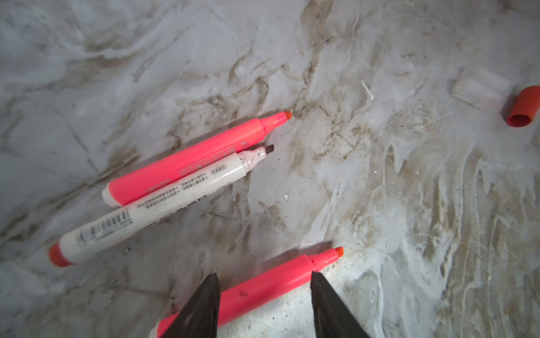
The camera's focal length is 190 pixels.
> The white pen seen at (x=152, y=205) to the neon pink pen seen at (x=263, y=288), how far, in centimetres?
7.6 centimetres.
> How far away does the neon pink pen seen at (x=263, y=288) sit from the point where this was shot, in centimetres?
11.1 centimetres.
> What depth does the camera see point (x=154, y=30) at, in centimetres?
13.2 centimetres.
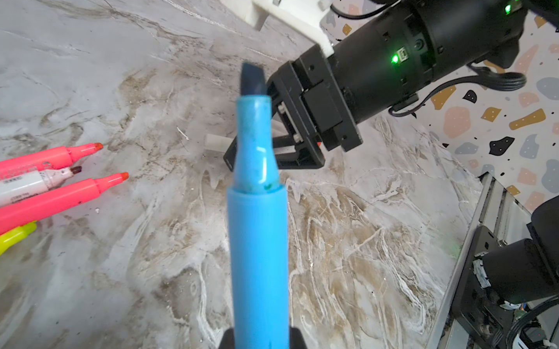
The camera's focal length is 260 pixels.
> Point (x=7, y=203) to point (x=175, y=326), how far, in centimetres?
13.3 centimetres.
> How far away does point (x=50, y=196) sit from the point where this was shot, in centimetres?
17.2 centimetres.
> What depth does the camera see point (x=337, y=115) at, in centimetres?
17.3 centimetres.
